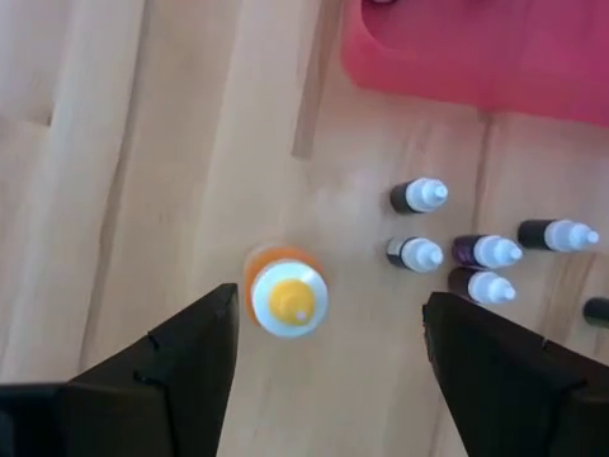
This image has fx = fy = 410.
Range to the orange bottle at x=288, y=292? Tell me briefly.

13.9 centimetres.

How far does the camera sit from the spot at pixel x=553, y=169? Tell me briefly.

I'd estimate 26.3 centimetres.

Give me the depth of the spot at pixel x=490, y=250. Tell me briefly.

It's 21.8 centimetres away.

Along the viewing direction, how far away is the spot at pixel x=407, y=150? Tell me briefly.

24.8 centimetres from the camera.

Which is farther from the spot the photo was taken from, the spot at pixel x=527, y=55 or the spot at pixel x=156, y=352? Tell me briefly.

I'd go with the spot at pixel x=527, y=55.

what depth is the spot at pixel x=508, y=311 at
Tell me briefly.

The depth is 25.9 centimetres.

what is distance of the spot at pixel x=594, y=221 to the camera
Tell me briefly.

Maybe 26.7 centimetres.

